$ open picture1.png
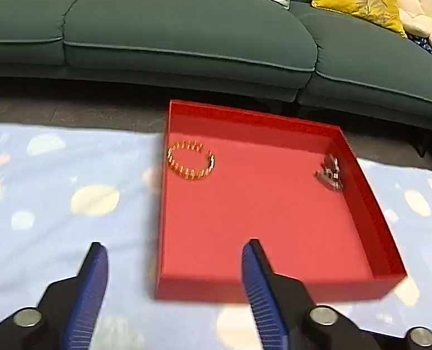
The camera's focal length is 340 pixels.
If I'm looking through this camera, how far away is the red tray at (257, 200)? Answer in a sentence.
The depth at the red tray at (257, 200) is 16 inches.

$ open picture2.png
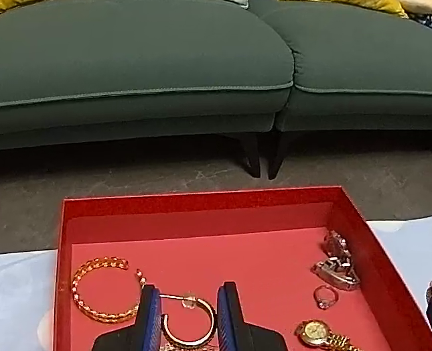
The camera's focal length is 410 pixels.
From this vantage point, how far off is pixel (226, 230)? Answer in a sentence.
Pixel (226, 230) appears at a camera distance of 14 inches.

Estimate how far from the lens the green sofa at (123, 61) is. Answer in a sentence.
From the lens, the green sofa at (123, 61) is about 30 inches away.

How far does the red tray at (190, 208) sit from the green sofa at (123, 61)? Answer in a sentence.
The real-world distance between the green sofa at (123, 61) and the red tray at (190, 208) is approximately 20 inches.

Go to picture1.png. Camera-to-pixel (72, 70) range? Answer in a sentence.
Judging by eye, pixel (72, 70) is 34 inches from the camera.

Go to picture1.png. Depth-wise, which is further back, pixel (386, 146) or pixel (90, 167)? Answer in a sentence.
Out of pixel (386, 146) and pixel (90, 167), the one further from the camera is pixel (386, 146).

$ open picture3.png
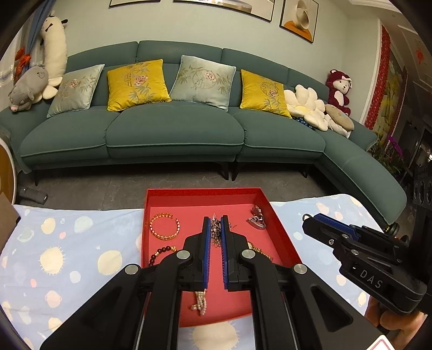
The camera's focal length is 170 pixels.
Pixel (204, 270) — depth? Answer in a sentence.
In camera coordinates, pixel (204, 270) has a depth of 3 inches.

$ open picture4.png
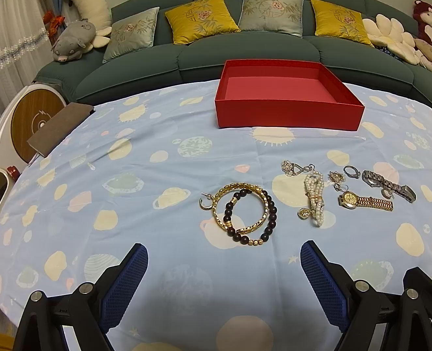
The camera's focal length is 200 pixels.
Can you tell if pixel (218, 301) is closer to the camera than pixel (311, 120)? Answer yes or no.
Yes.

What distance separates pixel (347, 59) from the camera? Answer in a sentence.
Pixel (347, 59) lies at roughly 29 inches from the camera.

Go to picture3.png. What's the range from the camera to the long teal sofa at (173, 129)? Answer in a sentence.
In camera coordinates, the long teal sofa at (173, 129) has a depth of 29 inches.

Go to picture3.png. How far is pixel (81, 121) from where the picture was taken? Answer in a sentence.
Looking through the camera, pixel (81, 121) is about 25 inches away.

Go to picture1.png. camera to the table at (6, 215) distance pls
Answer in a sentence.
From the lens, the table at (6, 215) is about 12 inches away.

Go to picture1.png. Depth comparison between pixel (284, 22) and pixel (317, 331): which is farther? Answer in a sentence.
Of pixel (284, 22) and pixel (317, 331), the one sitting further away is pixel (284, 22).

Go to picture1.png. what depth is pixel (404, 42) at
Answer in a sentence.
Looking through the camera, pixel (404, 42) is about 44 inches away.

